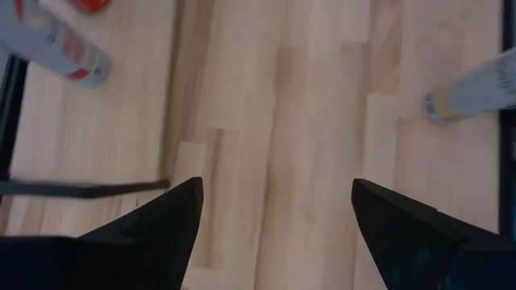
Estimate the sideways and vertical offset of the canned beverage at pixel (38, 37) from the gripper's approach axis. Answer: 224 mm to the left; 70 mm up
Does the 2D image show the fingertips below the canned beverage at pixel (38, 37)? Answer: yes
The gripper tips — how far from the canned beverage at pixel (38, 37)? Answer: 291 mm
